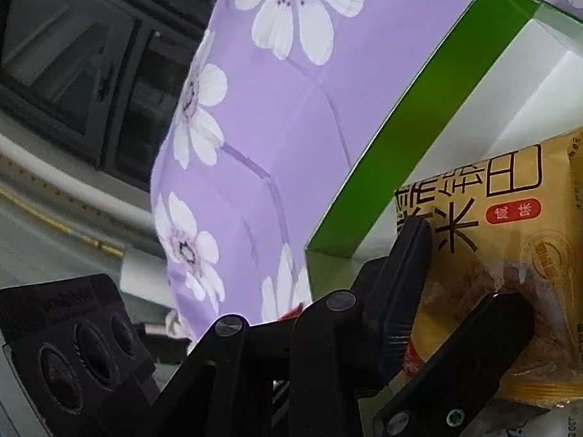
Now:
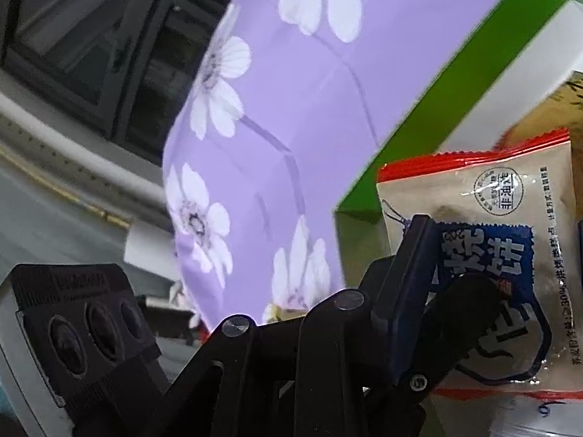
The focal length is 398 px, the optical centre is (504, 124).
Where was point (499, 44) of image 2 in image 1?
[458, 71]
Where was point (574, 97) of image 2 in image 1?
moved
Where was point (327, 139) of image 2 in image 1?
[306, 165]
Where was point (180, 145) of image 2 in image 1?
[166, 175]
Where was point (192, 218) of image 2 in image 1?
[182, 247]
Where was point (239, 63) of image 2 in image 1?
[216, 91]
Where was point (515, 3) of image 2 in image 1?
[472, 27]
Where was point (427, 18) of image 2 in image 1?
[397, 39]
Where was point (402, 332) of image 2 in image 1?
on the gripper
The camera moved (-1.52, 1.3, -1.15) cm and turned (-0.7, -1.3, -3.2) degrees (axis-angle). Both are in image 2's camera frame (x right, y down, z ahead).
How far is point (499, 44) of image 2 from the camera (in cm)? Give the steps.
Match in image 1: (458, 71)
Lens distortion: small
Without the rotation = (458, 71) rotated by (0.7, 1.3, 3.2) degrees = (470, 64)
Shift in x = 470 - 499 = -29 px
Pixels from centre = 470 - 504 = -34 px
Depth = (focal length × move right - pixels from centre × move ahead) / shift = (398 × (-1.52) - (-34) × (-1.15)) / (-29) = (-604.96 - 39.1) / (-29) = -644.06 / (-29) = 22.2 cm
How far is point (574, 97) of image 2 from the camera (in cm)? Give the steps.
Match in image 1: it moved, so can't triangulate
Depth ≈ 18.9 cm
